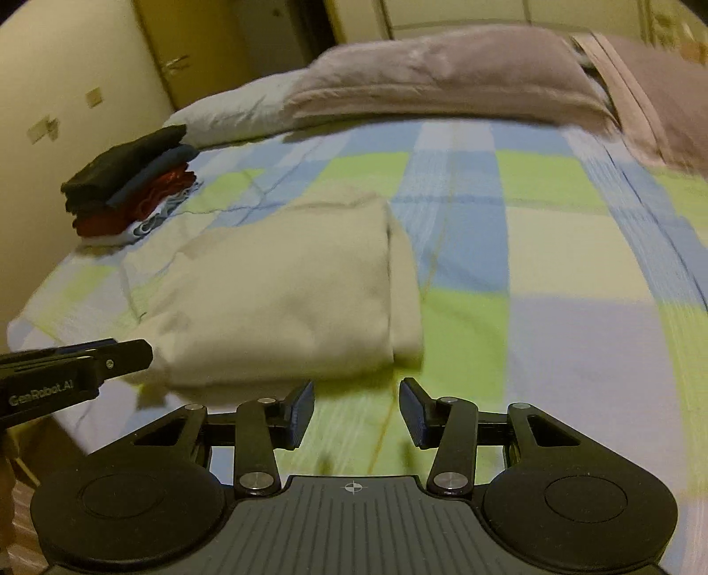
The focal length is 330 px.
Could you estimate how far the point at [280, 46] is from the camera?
2.642 meters
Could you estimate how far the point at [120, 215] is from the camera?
0.513 meters
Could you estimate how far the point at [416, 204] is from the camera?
0.388 meters
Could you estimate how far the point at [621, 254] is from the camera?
0.246 meters
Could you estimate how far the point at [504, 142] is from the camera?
0.487 meters
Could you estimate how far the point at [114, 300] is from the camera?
0.389 meters
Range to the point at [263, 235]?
0.267 meters
